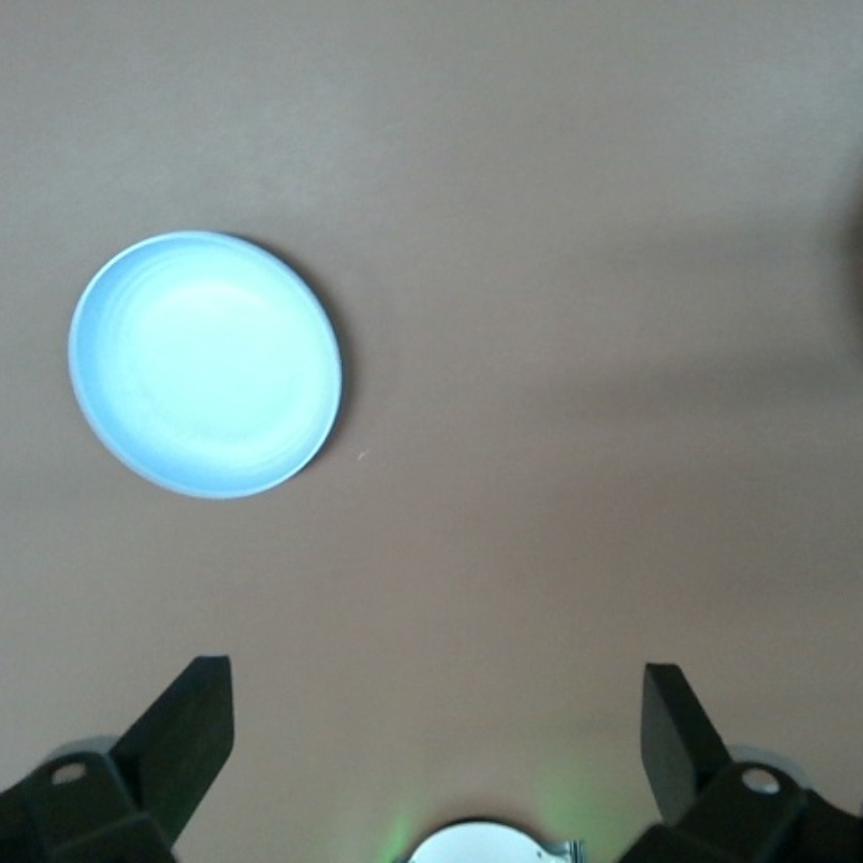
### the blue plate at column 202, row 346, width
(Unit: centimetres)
20.0

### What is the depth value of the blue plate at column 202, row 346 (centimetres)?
52.7

